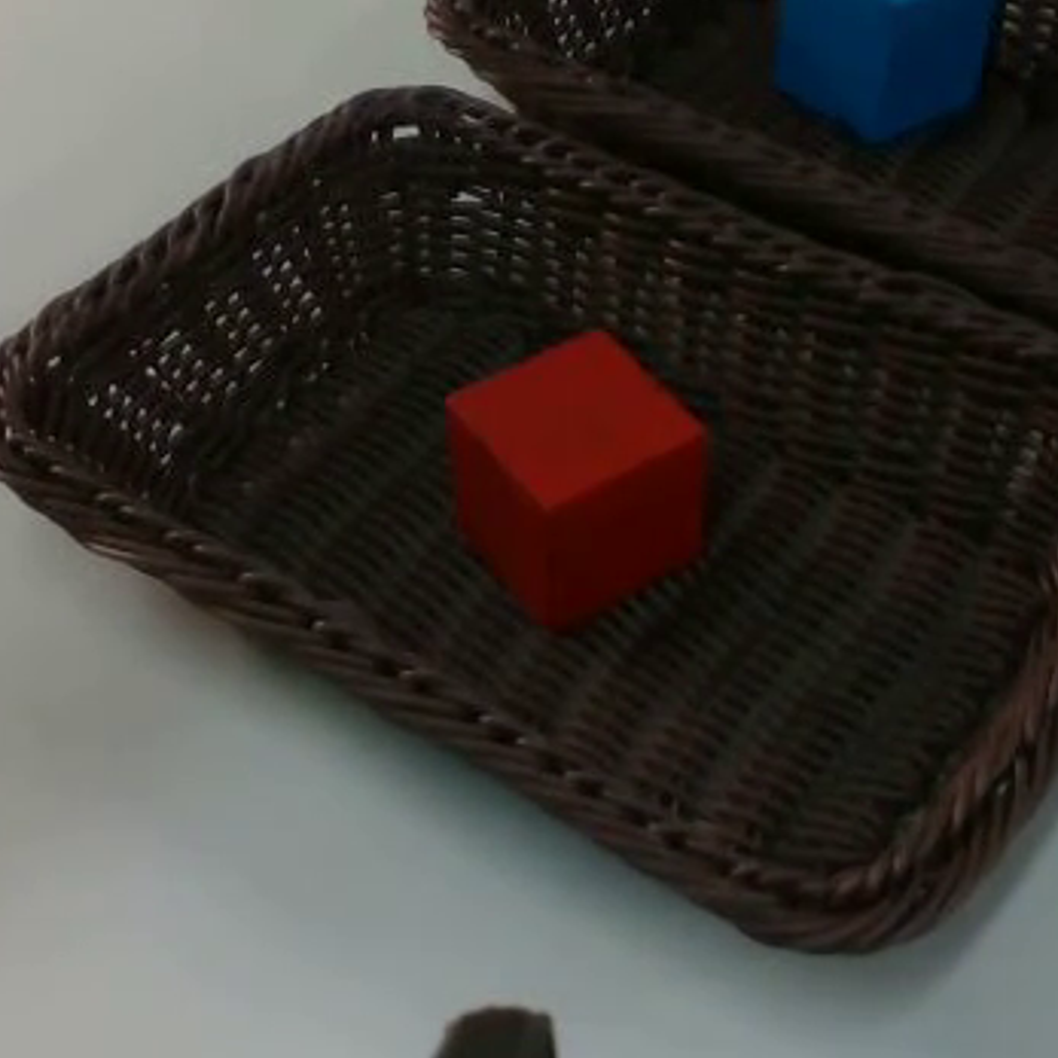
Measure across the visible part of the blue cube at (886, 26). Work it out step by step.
Actual size ≈ 7.0 cm
Endpoints: (781, 11), (992, 43)
Size in the image = √((992 - 781)² + (43 - 11)²) = 213 px
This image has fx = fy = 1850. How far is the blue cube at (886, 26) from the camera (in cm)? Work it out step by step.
Depth = focal length × actual size / size in the image = 1850 × 7.0 / 213 = 60.8 cm
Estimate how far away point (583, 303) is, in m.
0.553
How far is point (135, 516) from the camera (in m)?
0.450
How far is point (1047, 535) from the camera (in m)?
0.494
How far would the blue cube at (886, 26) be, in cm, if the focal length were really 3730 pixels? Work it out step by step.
Depth = focal length × actual size / size in the image = 3730 × 7.0 / 213 = 122.6 cm
